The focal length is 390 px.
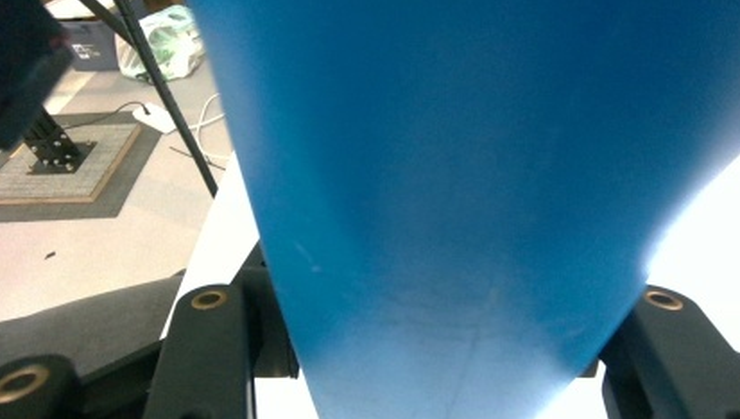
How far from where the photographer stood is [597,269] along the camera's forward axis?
0.051 meters

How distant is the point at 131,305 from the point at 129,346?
4.2 cm

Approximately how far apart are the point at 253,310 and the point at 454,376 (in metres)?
0.041

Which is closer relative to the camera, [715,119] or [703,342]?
[715,119]

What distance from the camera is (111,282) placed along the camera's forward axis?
42.24 inches

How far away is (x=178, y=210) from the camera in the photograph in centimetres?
124.2

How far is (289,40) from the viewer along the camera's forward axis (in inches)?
1.30

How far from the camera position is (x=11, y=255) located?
1.148 metres

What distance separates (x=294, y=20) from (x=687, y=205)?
0.048 metres

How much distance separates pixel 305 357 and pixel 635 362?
5.8 cm

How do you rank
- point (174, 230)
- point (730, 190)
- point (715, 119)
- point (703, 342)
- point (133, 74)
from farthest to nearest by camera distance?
point (133, 74)
point (174, 230)
point (730, 190)
point (703, 342)
point (715, 119)

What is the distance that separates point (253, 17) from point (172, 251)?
1.240m

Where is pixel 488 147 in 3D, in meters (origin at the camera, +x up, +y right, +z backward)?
(0.006, 0.011, -0.037)

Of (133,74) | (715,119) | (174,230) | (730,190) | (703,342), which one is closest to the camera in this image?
(715,119)

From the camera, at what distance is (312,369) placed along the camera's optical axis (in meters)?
0.078

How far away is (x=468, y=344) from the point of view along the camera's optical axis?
6.1cm

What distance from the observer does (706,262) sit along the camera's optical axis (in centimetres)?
28.5

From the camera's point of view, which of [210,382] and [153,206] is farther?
[153,206]

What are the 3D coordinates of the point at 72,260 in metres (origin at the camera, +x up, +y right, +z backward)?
(-0.148, -0.862, -1.127)

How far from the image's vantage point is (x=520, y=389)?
0.074m

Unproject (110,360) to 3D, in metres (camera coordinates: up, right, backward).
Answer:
(-0.124, -0.212, -0.318)

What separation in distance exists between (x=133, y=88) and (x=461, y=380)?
6.610 ft
